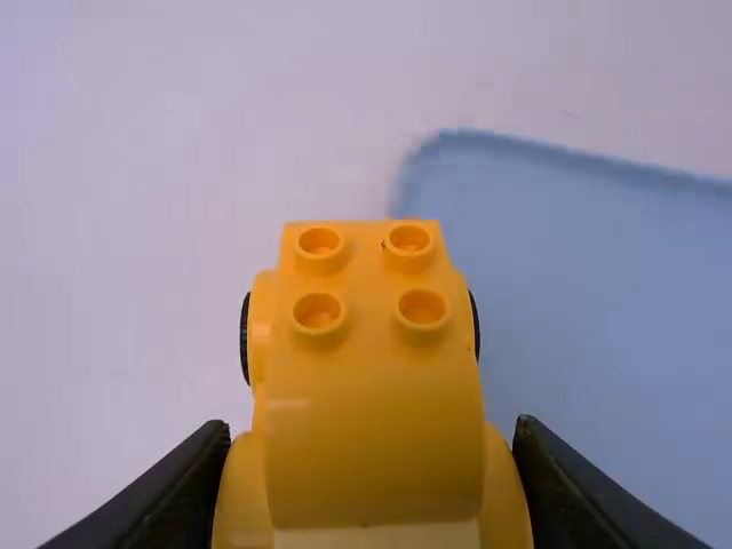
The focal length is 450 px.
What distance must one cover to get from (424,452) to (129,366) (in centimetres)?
17.5

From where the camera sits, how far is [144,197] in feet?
0.731

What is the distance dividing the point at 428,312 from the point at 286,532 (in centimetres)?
4.0

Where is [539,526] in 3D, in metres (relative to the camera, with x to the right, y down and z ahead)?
(0.023, 0.033, 0.059)

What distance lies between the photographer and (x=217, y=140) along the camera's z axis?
0.772 feet

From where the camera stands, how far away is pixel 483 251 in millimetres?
215

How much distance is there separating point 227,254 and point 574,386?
0.169m

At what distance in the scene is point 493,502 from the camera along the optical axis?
7.5 centimetres

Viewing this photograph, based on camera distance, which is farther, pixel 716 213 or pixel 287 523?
pixel 716 213

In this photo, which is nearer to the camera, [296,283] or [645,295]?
[296,283]

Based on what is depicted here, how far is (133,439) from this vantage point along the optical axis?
0.185 m

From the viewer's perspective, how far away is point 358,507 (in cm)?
6.4

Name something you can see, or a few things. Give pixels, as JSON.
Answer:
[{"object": "dark wheel", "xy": [244, 341]}]

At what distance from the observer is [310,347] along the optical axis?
0.066 m

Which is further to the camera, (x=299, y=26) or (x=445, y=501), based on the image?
(x=299, y=26)

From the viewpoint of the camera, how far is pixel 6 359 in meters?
0.195

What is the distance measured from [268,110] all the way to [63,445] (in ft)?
0.609

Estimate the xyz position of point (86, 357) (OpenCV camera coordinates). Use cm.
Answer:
(-12.4, 3.4, 19.6)
